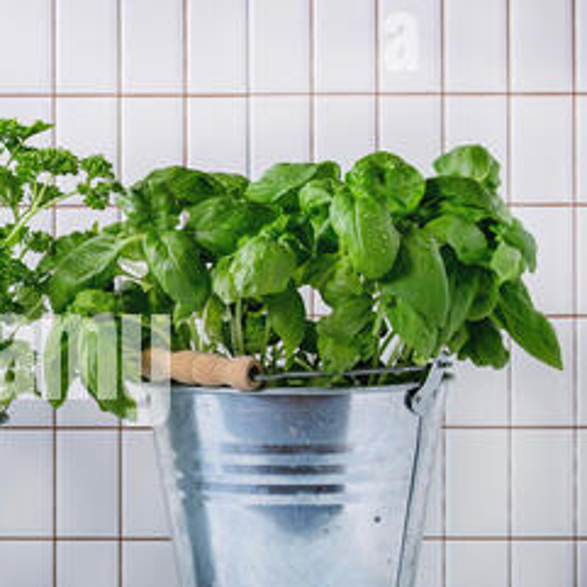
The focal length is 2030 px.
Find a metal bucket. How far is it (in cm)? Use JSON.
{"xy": [298, 527], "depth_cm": 108.9}
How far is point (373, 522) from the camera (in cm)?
109.6
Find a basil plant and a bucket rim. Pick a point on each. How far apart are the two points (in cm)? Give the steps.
Basil plant: at (298, 259), depth ≈ 108.4 cm
Bucket rim: at (293, 390), depth ≈ 107.8 cm
Gap across the image ≈ 7.0 cm
Depth gap = 108.4 - 107.8 = 0.6 cm
Straight-line distance = √(gap across the image² + depth gap²) = √(7.0² + 0.6²) = 7.0 cm
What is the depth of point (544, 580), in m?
1.335
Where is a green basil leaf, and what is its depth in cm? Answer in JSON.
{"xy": [420, 278], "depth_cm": 104.1}
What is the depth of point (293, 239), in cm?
107.3
